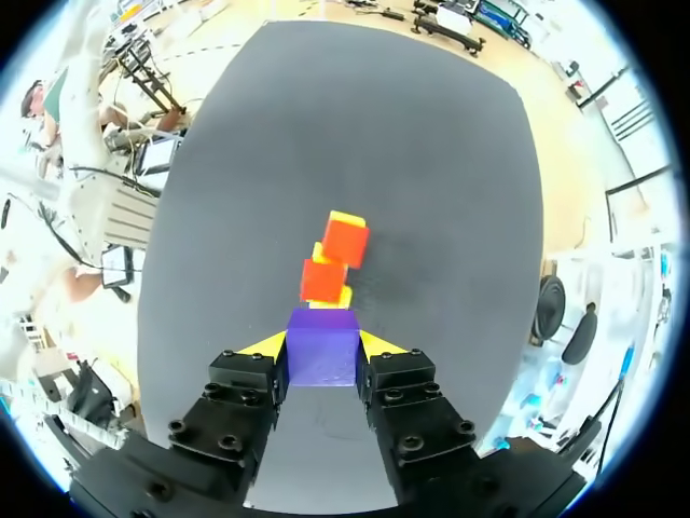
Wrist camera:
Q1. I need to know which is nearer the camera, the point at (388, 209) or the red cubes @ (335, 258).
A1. The red cubes @ (335, 258).

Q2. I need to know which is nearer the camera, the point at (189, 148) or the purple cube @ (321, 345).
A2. The purple cube @ (321, 345).

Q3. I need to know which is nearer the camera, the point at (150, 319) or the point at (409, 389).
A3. The point at (409, 389).

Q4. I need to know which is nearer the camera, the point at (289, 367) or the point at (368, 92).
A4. The point at (289, 367).

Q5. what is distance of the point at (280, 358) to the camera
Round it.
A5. 8 cm.

